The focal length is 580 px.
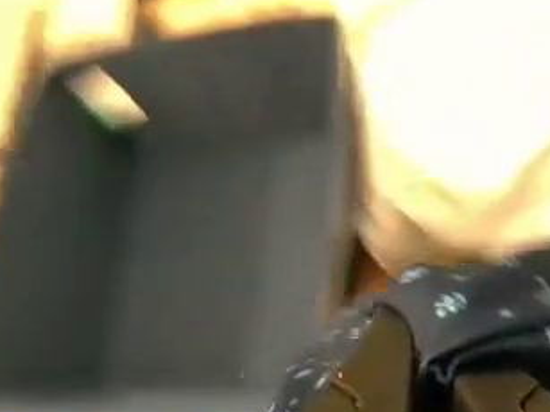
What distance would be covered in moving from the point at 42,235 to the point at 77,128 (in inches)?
3.78

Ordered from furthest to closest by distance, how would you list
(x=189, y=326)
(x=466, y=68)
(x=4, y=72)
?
(x=4, y=72), (x=189, y=326), (x=466, y=68)

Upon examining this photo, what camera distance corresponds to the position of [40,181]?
48.0 centimetres

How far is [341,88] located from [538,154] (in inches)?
5.35

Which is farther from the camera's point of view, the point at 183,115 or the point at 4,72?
the point at 4,72

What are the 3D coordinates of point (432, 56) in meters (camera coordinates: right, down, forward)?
(0.116, -0.109, 0.421)

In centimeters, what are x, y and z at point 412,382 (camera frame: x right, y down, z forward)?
(1.9, 2.4, 7.6)

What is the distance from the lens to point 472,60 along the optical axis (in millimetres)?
400

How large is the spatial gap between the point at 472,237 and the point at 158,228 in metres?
0.296

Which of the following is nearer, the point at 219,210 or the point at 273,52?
the point at 273,52

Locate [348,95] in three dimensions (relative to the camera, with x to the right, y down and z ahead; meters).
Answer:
(0.051, -0.075, 0.400)

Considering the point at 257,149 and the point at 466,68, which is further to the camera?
the point at 257,149

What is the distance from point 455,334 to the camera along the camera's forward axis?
0.274 feet

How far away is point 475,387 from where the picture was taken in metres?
0.070

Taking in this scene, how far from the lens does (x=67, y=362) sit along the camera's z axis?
0.497 metres

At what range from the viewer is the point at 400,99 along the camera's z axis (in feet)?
1.363

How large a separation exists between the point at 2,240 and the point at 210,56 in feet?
0.663

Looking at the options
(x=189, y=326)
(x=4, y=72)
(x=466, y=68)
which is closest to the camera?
(x=466, y=68)

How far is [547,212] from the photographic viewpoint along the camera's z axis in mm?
361

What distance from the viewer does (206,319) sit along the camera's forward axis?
1.630 feet

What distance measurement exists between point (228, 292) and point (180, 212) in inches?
3.96

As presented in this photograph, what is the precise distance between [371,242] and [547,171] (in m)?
0.132

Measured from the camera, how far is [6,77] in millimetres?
2351
